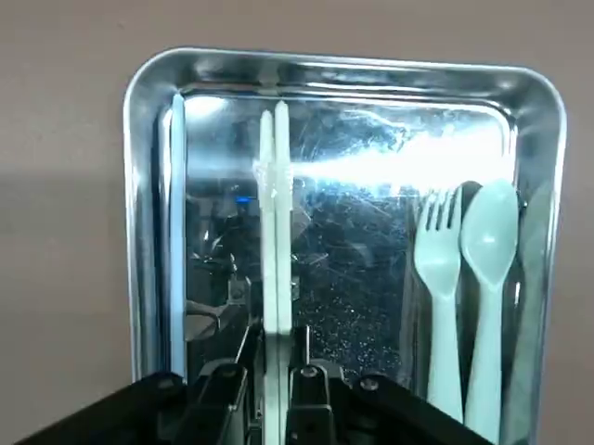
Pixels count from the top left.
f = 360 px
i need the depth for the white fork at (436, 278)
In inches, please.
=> 7.4 inches
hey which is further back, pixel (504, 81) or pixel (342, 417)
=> pixel (504, 81)
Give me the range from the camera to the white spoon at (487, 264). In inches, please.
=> 7.3 inches
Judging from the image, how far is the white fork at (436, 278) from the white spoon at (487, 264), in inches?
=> 1.1 inches
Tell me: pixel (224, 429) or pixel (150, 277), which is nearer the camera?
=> pixel (224, 429)
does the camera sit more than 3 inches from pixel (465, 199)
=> yes
